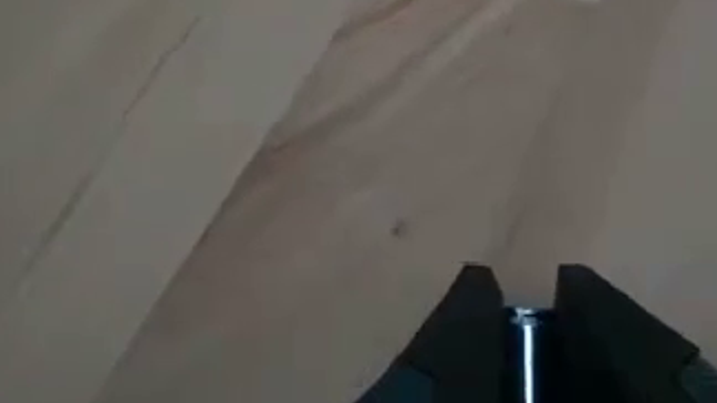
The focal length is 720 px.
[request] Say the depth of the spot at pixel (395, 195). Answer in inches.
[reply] It's about 4 in away.
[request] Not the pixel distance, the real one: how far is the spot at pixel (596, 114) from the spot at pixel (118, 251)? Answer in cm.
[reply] That's roughly 7 cm.
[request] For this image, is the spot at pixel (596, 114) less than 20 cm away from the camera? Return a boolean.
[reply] true
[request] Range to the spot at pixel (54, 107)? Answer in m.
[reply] The camera is 0.12 m from the spot at pixel (54, 107).
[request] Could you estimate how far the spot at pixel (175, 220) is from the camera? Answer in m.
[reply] Estimated at 0.11 m.
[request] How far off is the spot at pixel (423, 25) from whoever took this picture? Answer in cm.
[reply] The camera is 12 cm from the spot at pixel (423, 25).
